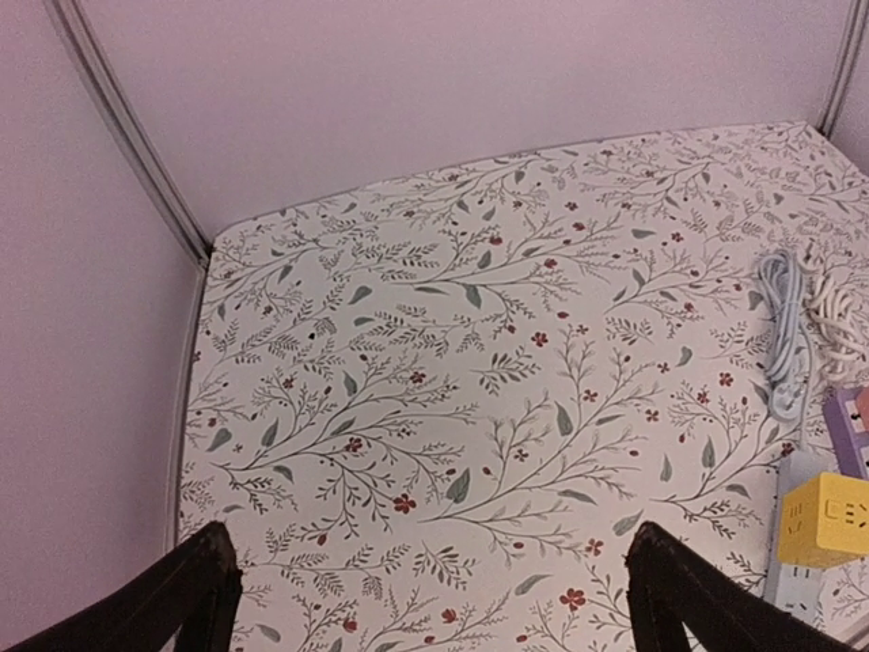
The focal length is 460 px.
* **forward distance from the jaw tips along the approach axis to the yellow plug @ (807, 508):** 103 mm
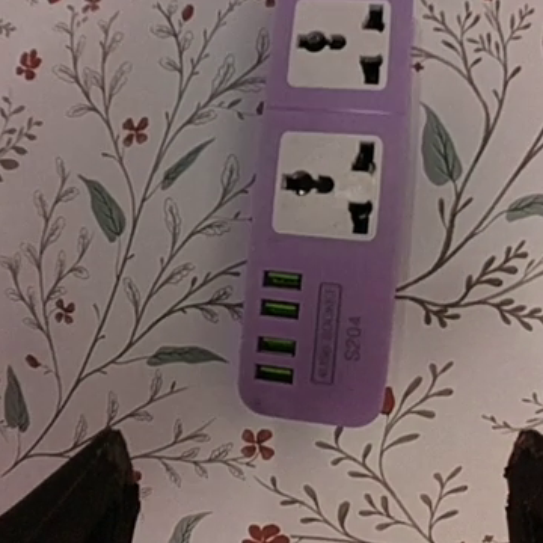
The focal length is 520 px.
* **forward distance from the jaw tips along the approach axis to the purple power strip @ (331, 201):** 87 mm
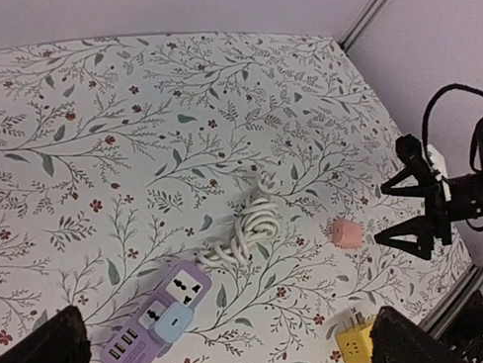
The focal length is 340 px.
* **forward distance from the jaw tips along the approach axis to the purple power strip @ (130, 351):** 134 mm
